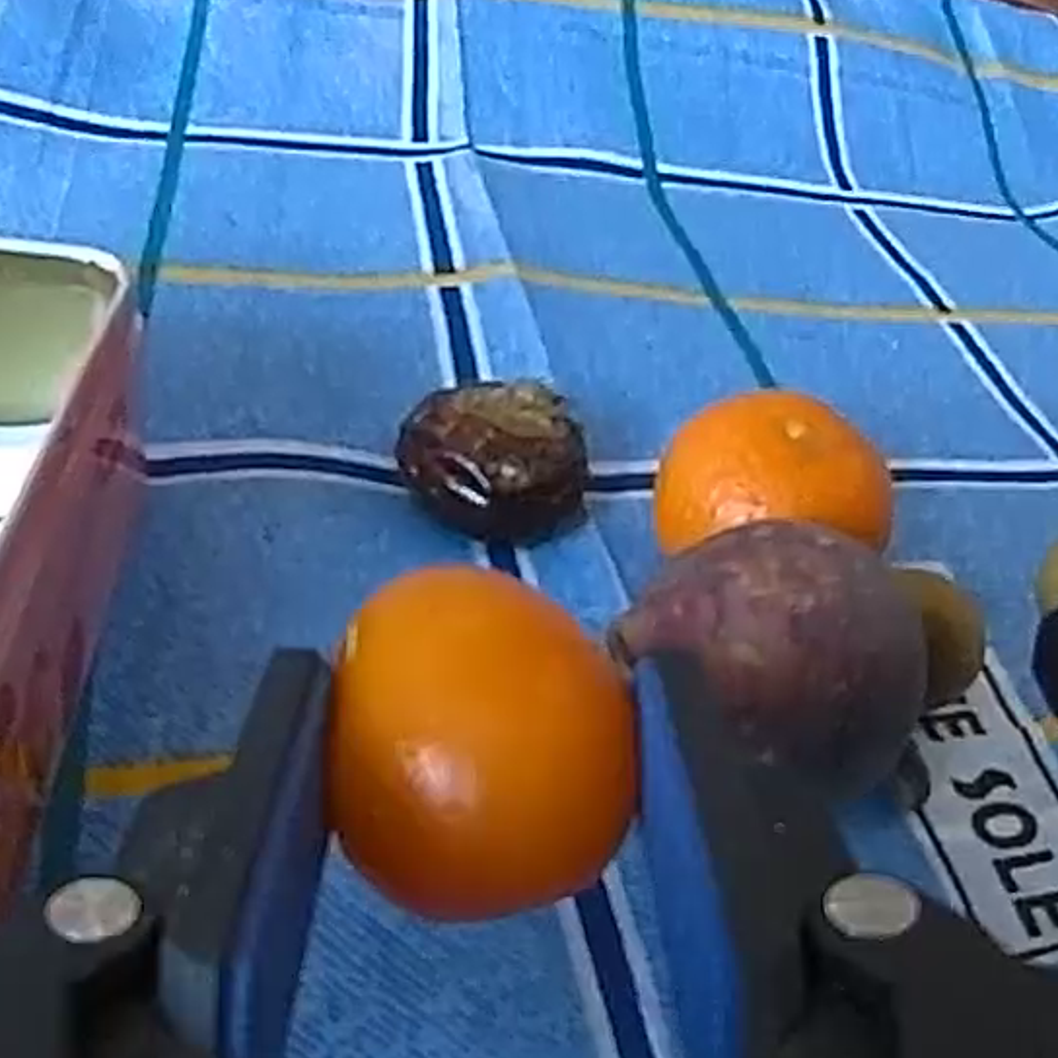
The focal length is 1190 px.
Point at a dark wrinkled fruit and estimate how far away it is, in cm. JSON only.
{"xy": [491, 452], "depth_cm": 22.2}
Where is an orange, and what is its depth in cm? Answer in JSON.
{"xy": [479, 741], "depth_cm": 10.7}
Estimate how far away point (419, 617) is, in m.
0.117
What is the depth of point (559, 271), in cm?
31.9
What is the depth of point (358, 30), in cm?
39.8
